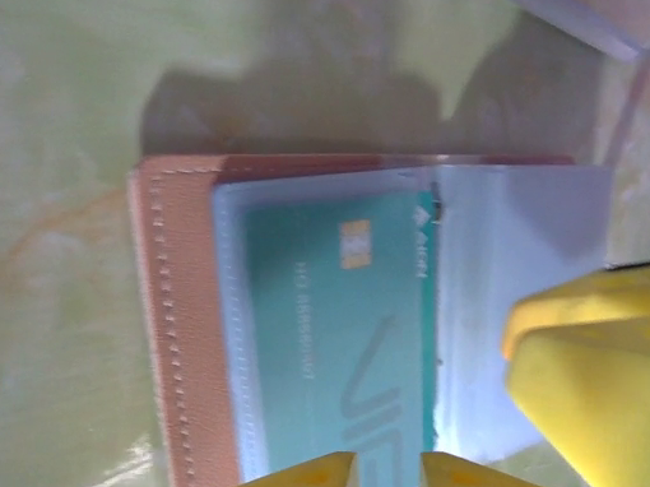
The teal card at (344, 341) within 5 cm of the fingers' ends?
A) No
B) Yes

B

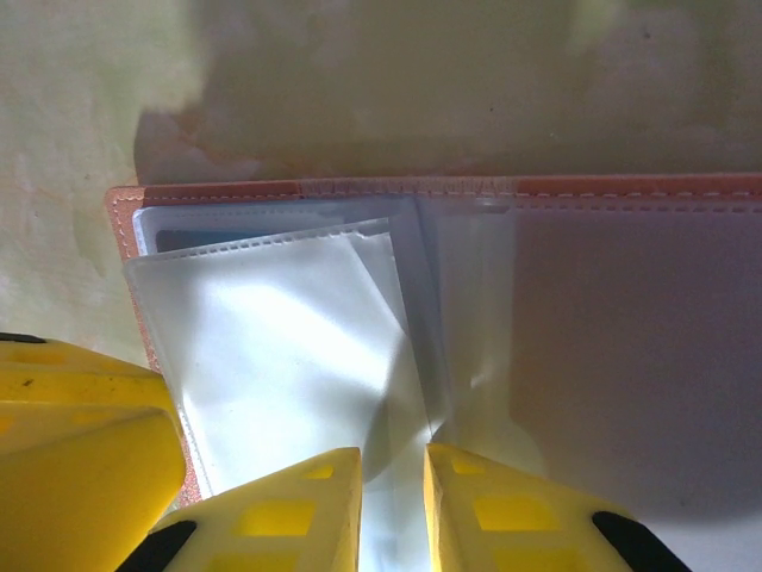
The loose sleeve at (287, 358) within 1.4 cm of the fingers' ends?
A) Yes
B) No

B

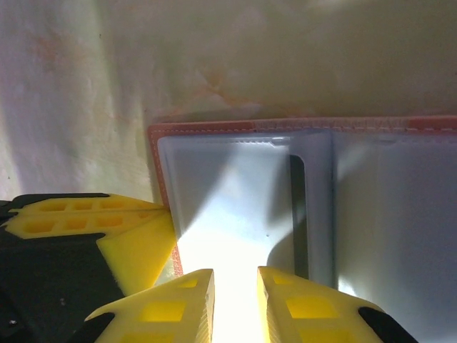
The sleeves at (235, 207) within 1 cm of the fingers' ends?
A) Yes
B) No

B

